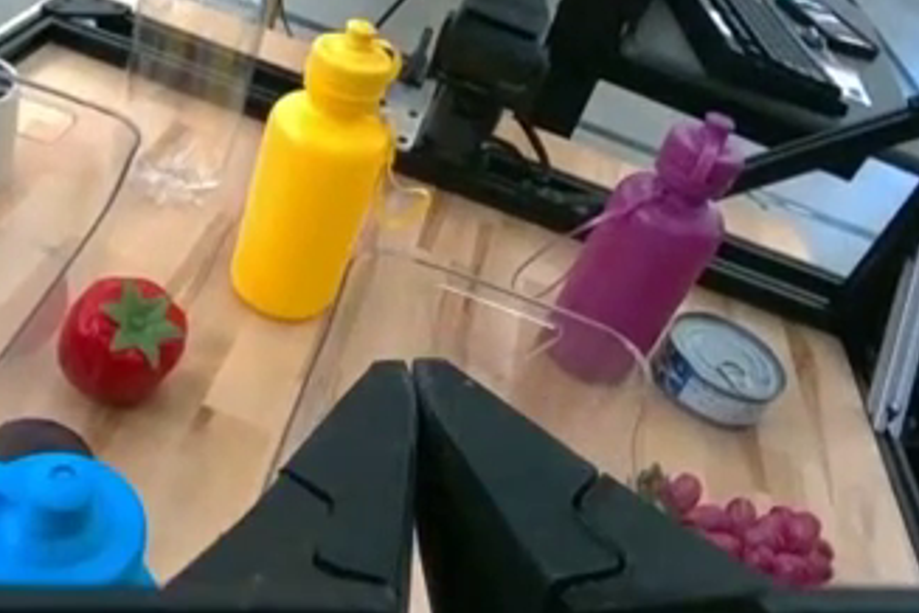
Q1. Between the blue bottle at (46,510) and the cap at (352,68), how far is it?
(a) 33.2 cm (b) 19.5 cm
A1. (a) 33.2 cm

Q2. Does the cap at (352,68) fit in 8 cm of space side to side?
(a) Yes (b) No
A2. (a) Yes

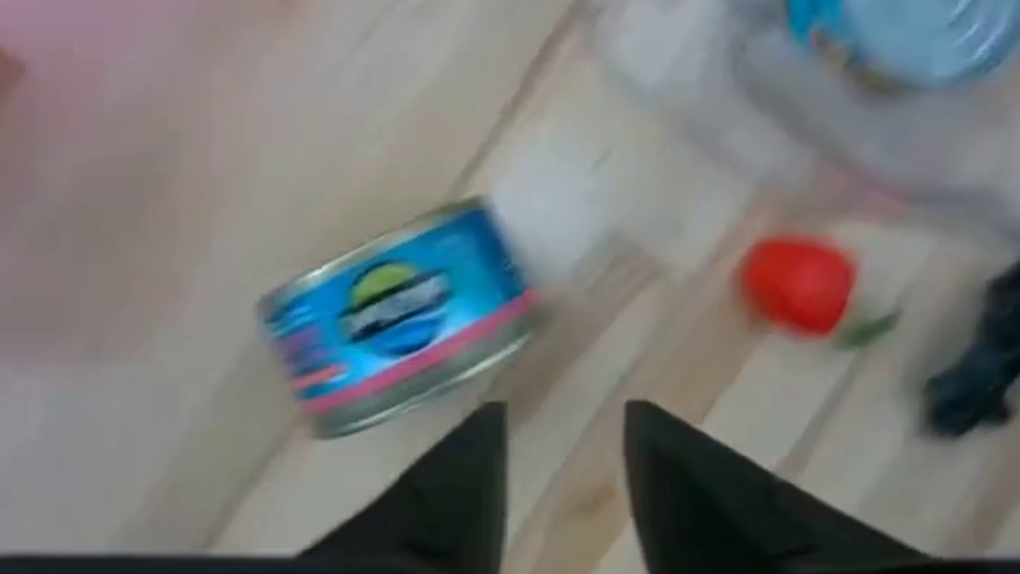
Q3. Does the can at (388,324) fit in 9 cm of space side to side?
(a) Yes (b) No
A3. (a) Yes

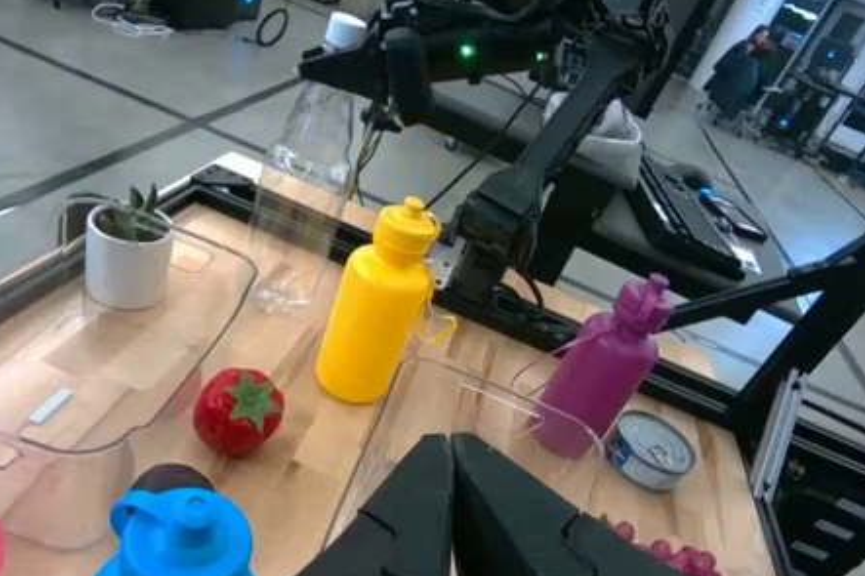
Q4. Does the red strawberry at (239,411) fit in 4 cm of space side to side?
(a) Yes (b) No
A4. (b) No

